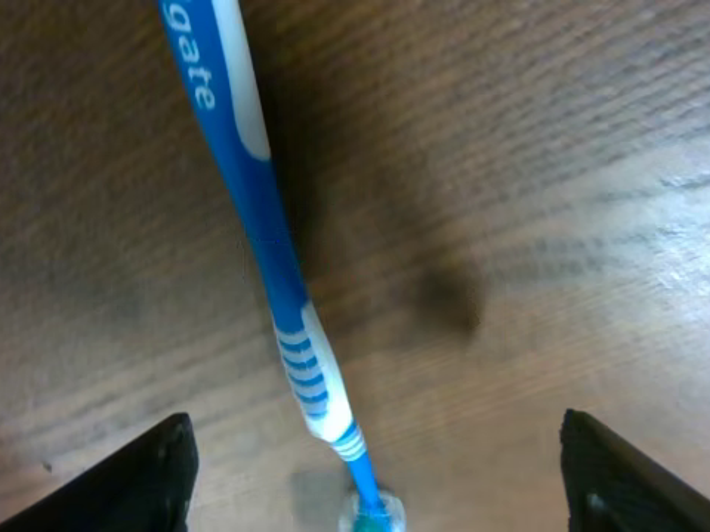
> Say how the jaws should travel, in their own frame, to arrive at the blue-and-white toothbrush at pixel (201,21). No need to be exact.
Left by 2 centimetres, up by 7 centimetres, forward by 1 centimetre.
